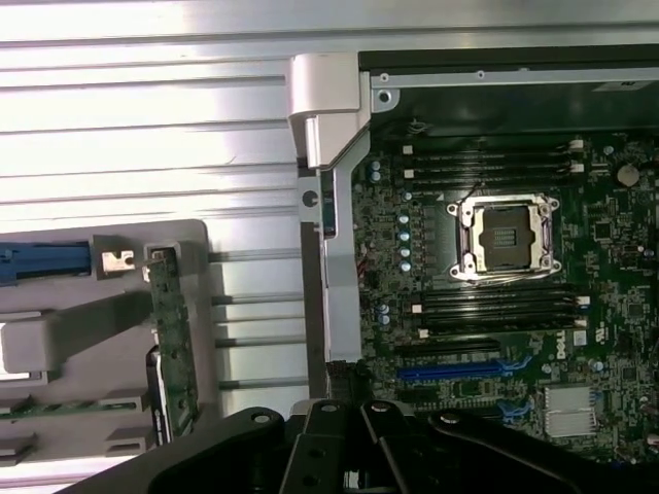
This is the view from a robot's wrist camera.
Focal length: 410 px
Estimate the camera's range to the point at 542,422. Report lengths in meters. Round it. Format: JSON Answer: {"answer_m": 0.36}
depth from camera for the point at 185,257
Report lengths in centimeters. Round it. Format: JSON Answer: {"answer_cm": 34}
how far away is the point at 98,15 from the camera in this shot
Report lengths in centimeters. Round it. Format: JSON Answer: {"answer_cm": 36}
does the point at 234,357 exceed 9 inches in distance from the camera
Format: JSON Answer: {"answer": true}
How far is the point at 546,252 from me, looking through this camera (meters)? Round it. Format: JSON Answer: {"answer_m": 0.36}
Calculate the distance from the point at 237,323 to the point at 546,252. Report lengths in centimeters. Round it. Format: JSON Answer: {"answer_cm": 29}
